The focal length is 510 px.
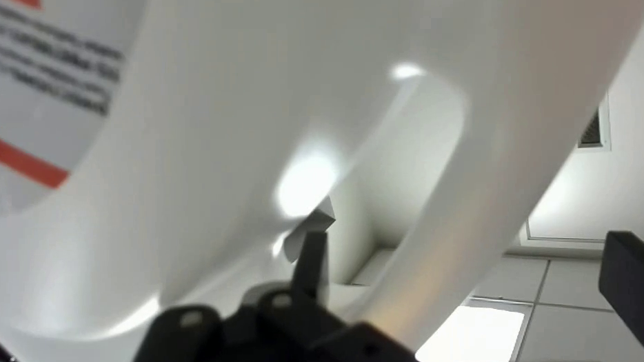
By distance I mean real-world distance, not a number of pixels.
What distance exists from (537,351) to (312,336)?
205.0 centimetres

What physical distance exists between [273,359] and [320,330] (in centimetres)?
2.0

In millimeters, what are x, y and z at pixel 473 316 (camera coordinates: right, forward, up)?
(656, 2133, -590)

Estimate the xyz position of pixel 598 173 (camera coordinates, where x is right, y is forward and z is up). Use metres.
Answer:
(1.208, 2.110, 0.034)

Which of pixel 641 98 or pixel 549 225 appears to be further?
pixel 549 225

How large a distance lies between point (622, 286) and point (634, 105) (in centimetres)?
214.6

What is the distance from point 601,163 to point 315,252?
7.515ft

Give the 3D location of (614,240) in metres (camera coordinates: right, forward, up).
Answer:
(0.088, 0.145, -0.018)

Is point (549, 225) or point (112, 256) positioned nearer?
point (112, 256)

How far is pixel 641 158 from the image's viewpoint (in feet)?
6.536

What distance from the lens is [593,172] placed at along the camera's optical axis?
2.121 metres

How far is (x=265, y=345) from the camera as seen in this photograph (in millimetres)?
114

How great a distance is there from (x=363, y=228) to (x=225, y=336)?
261.7cm

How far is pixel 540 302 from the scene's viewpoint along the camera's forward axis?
2.109 meters

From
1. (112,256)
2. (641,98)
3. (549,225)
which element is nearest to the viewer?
(112,256)

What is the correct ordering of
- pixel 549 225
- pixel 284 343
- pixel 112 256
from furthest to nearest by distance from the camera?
pixel 549 225 → pixel 112 256 → pixel 284 343

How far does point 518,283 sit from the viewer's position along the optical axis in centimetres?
226.0

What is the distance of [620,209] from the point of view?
2.135 meters

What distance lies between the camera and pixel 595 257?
228.8cm

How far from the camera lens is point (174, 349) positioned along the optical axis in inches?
3.90

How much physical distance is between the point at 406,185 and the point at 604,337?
1.107 metres

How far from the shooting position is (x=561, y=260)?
2346 millimetres

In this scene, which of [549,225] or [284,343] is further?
[549,225]
